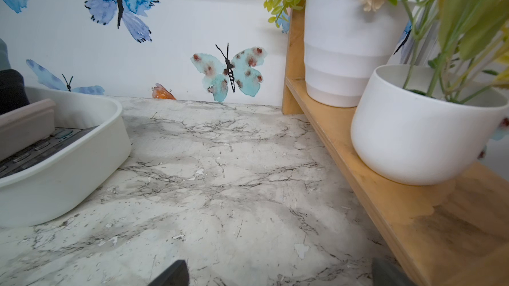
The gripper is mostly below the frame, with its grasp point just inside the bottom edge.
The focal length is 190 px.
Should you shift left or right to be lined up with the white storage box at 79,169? From what I can see, left.
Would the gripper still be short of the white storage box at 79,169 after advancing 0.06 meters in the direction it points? Yes
